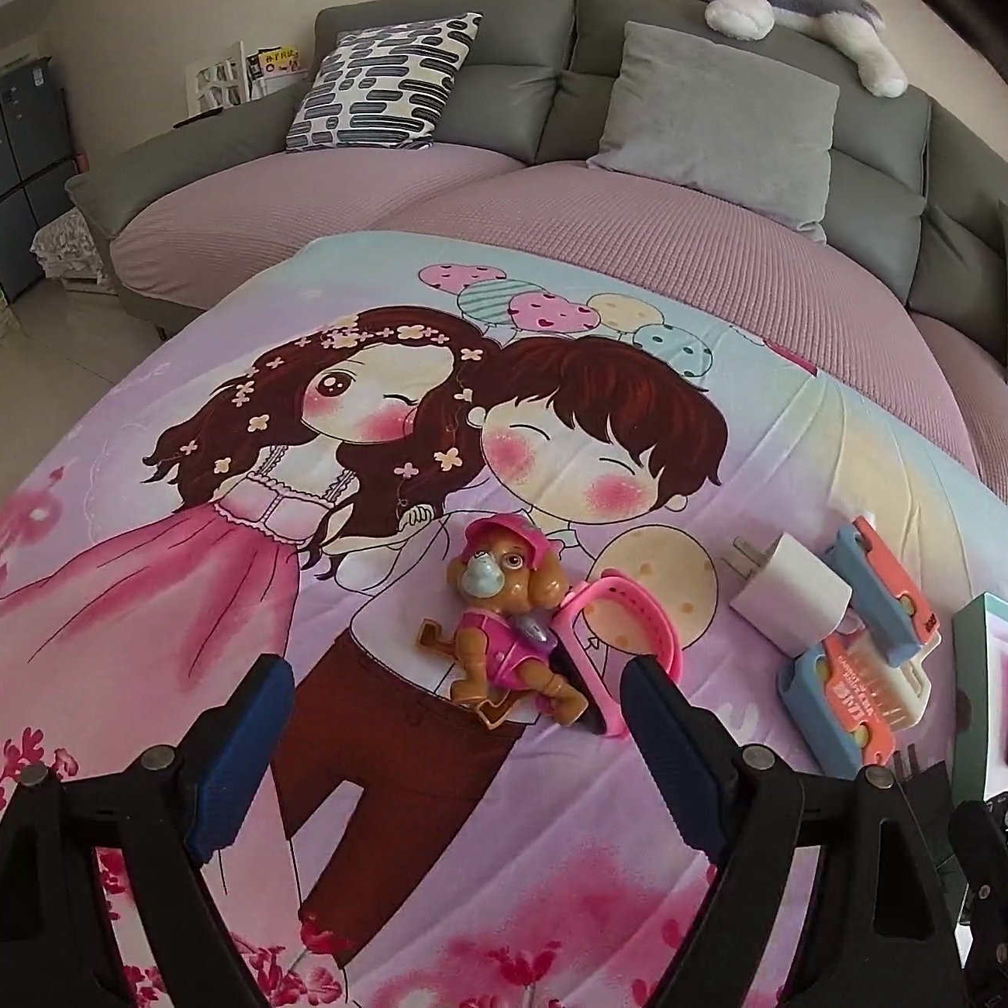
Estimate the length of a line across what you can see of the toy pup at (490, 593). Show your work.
Real span ≈ 7.2 cm
Opposite edges: (479, 519), (509, 712)
Span in the image = √((509 − 479)² + (712 − 519)²) = 195 px
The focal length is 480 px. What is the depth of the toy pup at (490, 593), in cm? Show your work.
Depth = focal length × real span ÷ span in the image = 480 × 7.2 ÷ 195 = 17.7 cm
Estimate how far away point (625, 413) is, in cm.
24.0
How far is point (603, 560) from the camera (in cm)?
20.2
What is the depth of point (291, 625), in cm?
18.4
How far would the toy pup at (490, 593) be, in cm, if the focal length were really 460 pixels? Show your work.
Depth = focal length × real span ÷ span in the image = 460 × 7.2 ÷ 195 = 17.0 cm
